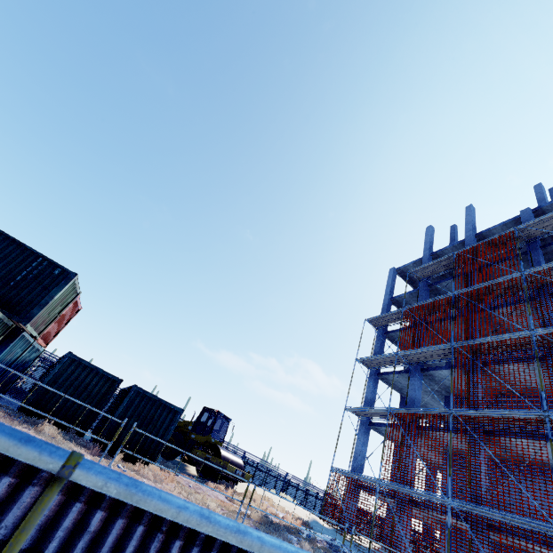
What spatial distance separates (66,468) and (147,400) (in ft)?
45.0

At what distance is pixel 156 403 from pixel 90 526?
6.19 m

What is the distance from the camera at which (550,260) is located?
1895 cm

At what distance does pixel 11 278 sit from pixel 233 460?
13150mm

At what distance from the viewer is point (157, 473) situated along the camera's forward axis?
9724 millimetres

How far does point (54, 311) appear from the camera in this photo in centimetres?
1266

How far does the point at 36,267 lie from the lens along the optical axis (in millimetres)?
11575

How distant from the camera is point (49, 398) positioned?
10.9m

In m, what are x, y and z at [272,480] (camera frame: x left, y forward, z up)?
(0.26, 21.24, -15.33)

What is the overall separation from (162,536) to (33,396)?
751cm

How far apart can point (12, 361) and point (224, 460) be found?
417 inches

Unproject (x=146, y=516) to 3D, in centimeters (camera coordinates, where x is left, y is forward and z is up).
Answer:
(307, 672, -568)

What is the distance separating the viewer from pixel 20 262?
11370mm

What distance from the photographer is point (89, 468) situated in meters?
0.49

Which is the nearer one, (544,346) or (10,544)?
(10,544)

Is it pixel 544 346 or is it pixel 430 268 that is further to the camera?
pixel 430 268

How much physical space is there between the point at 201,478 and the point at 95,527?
32.5 ft

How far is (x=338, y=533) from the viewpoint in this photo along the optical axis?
52.1 ft

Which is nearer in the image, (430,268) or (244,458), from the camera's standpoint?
(244,458)

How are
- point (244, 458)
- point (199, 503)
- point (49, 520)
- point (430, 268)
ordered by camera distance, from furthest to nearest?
1. point (430, 268)
2. point (244, 458)
3. point (199, 503)
4. point (49, 520)

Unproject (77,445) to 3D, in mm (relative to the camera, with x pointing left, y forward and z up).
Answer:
(6180, 8907, -5294)

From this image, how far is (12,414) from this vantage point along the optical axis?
941 cm

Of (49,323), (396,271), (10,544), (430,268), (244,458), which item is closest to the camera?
(10,544)
